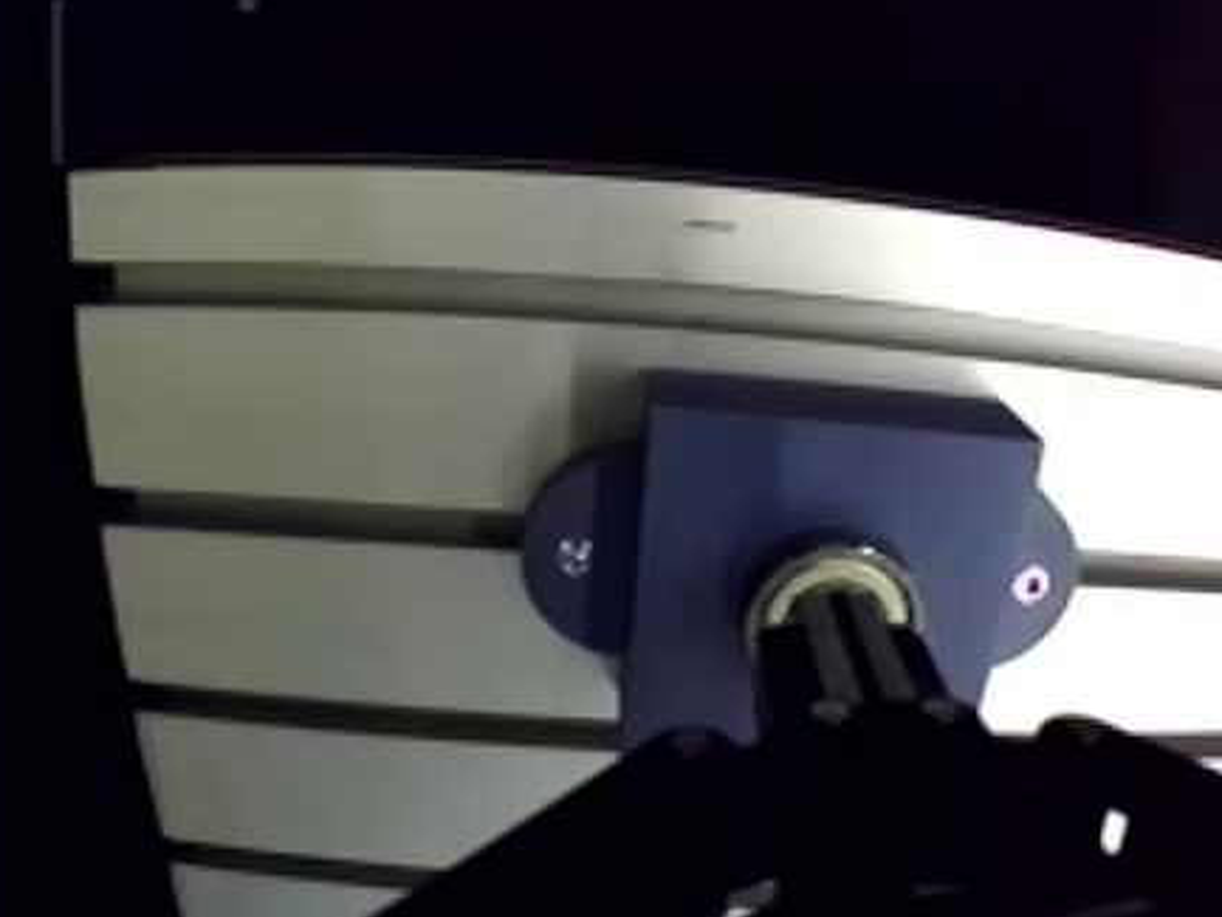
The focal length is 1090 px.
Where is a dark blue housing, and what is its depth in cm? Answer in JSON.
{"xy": [822, 458], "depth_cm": 19.4}
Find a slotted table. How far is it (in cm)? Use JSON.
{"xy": [357, 387], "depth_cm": 21.1}
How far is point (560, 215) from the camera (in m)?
0.198
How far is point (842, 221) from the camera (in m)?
0.199
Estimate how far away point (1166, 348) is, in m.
0.217
